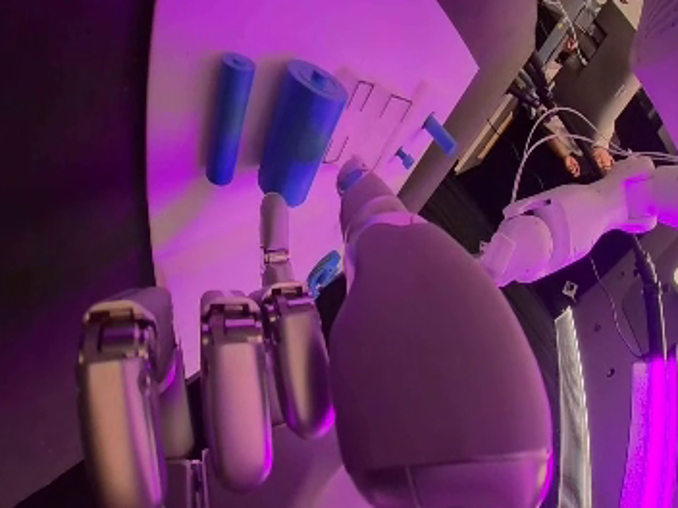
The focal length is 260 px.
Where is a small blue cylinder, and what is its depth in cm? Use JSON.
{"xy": [235, 74], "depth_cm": 8.3}
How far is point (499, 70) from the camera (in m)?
0.36
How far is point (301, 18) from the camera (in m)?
0.10
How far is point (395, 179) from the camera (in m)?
0.34
